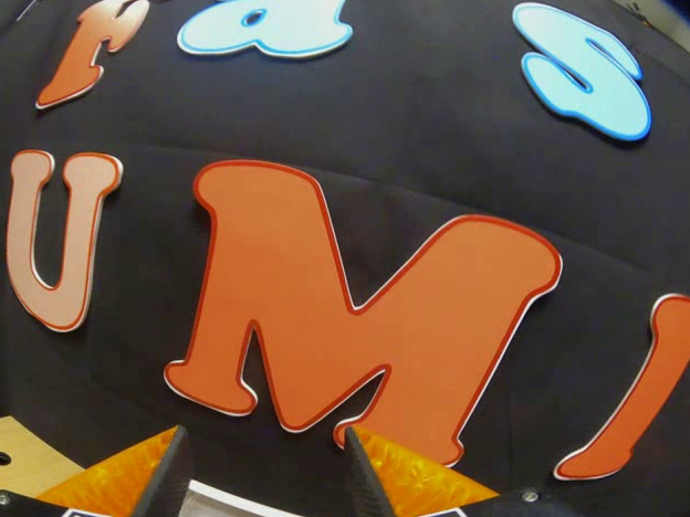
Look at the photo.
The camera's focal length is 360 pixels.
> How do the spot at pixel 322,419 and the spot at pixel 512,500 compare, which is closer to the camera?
spot at pixel 512,500
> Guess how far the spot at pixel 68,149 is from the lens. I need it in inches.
13.2
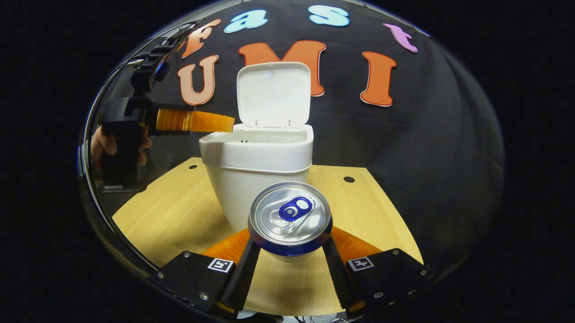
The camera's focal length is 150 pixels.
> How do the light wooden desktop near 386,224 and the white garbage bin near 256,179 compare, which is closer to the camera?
white garbage bin
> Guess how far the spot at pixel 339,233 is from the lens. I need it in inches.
4.6
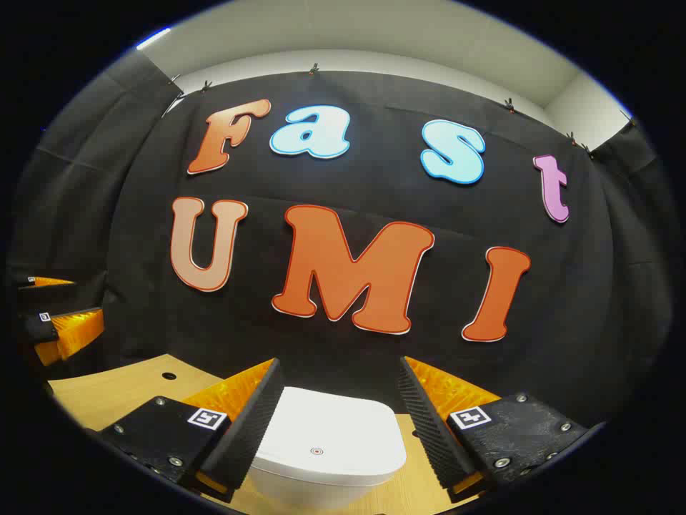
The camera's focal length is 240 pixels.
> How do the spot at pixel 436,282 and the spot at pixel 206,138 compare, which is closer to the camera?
spot at pixel 436,282
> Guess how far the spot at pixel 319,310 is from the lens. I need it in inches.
21.9
